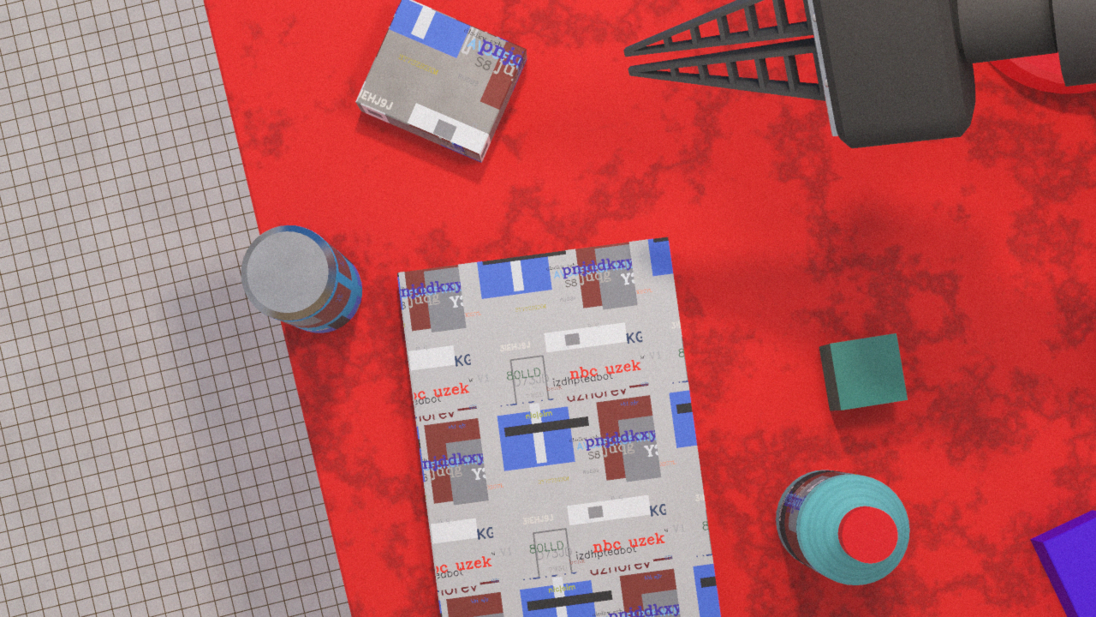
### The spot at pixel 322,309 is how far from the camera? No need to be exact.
92 centimeters

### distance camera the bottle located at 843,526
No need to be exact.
89 centimeters

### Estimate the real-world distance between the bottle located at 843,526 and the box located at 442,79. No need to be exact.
37 centimeters

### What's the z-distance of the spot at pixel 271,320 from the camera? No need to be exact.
169 centimeters

